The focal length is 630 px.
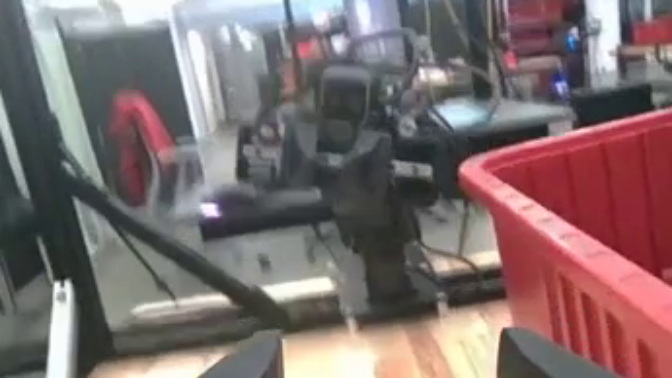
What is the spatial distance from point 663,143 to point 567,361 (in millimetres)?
509

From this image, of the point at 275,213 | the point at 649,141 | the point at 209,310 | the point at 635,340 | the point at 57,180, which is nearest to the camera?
the point at 635,340

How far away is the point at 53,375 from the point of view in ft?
2.187

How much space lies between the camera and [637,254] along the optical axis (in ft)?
1.795

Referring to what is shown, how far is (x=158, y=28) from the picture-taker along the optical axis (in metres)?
4.121

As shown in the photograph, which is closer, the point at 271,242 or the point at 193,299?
the point at 193,299

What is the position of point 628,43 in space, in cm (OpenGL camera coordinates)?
(251.7, 124.0, -554.6)

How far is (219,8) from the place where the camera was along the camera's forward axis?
4219mm

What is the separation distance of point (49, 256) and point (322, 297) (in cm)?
32.5

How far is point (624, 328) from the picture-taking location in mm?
261

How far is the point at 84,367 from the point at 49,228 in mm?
170

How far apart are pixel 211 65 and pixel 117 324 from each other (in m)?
3.679

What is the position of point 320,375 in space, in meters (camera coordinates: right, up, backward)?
(-0.016, -0.191, -0.636)

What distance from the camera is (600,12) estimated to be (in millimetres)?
5570

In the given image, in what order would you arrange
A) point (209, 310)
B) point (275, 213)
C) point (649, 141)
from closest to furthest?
point (649, 141), point (209, 310), point (275, 213)

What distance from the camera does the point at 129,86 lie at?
4090 millimetres

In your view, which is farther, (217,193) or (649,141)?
(217,193)

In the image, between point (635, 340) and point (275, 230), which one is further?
point (275, 230)

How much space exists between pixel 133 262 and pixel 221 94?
3.672 metres

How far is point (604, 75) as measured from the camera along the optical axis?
5623 mm

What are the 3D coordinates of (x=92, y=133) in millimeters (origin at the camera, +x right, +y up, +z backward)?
(-1535, 343, -4012)

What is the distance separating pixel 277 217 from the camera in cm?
120.7

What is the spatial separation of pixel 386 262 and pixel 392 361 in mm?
135
